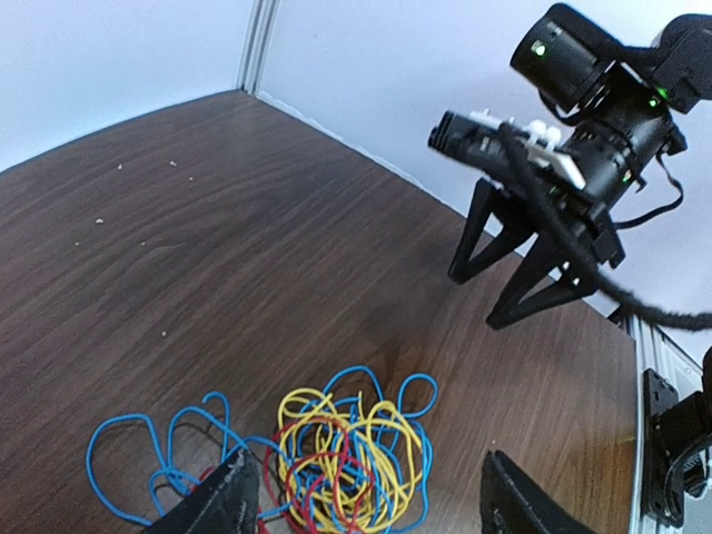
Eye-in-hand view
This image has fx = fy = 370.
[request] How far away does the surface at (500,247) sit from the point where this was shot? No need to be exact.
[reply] 28 cm
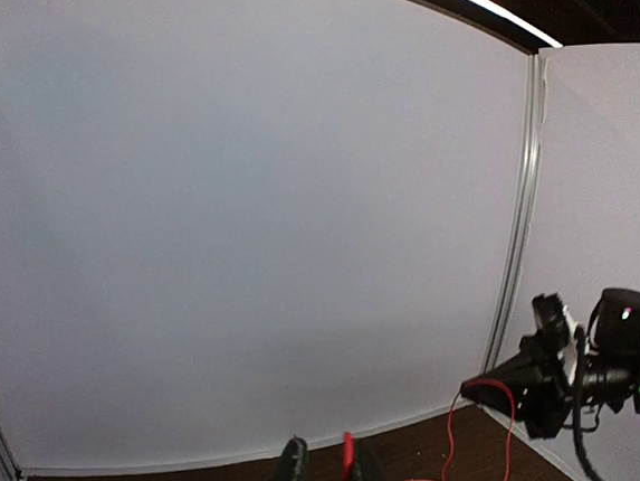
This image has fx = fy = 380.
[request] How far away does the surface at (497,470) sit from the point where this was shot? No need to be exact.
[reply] 66 cm
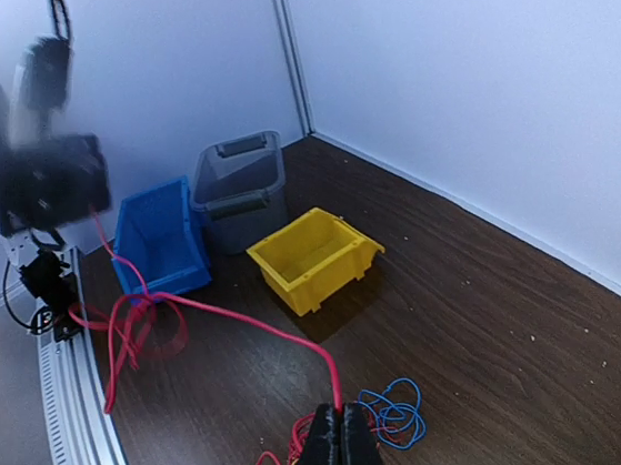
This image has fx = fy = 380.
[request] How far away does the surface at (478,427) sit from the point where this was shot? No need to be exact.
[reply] 37 cm
